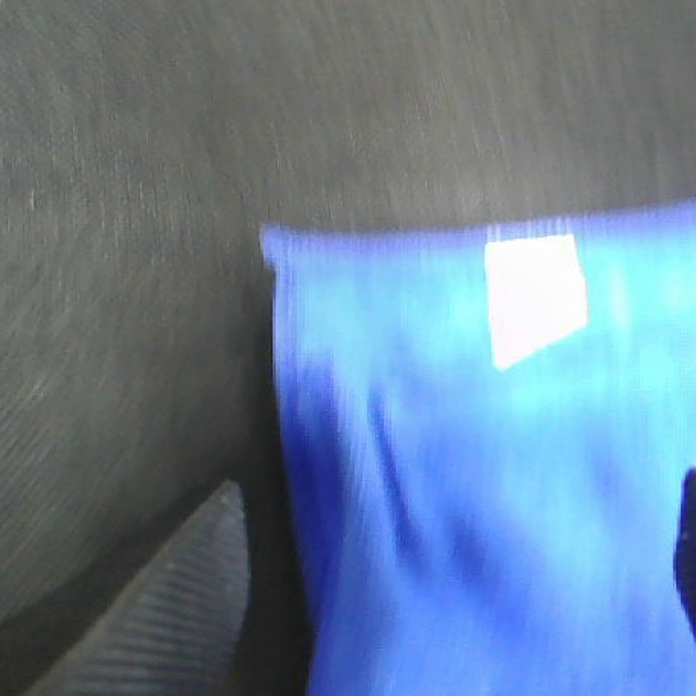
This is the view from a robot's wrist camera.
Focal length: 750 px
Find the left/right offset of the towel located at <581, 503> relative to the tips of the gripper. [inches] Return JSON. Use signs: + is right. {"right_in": 1.2}
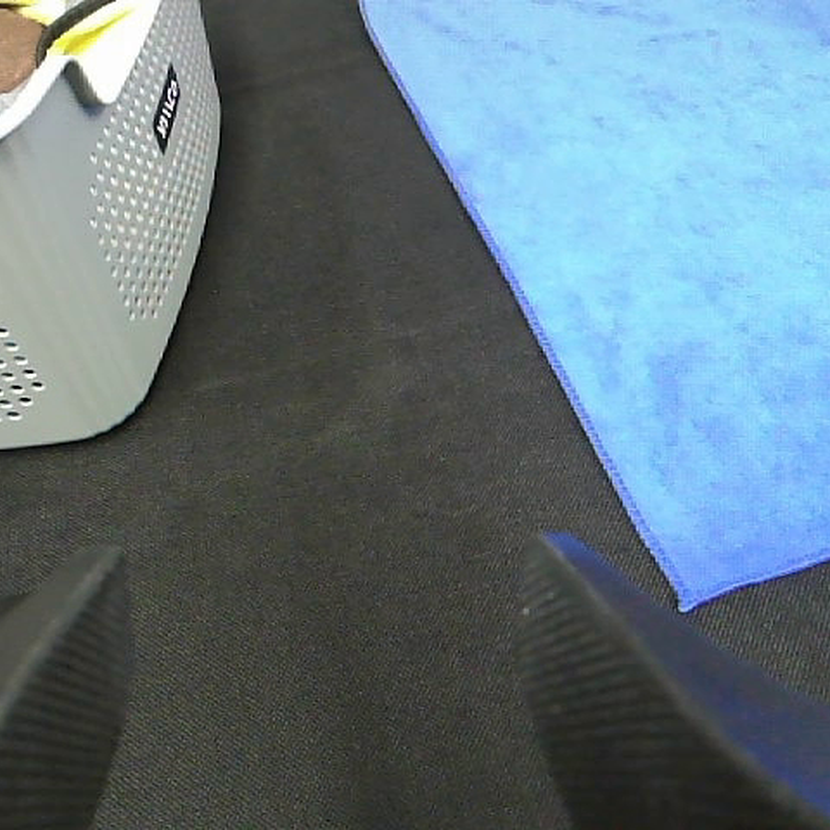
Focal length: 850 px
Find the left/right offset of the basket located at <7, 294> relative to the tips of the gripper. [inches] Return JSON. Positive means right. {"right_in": -4.9}
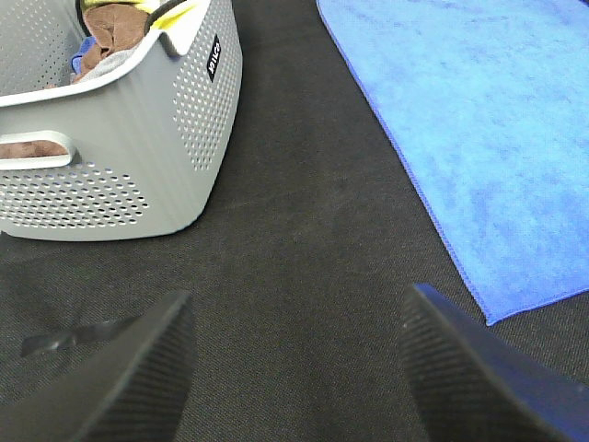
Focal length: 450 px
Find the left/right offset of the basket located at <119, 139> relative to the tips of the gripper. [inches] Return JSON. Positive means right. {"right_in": -4.9}
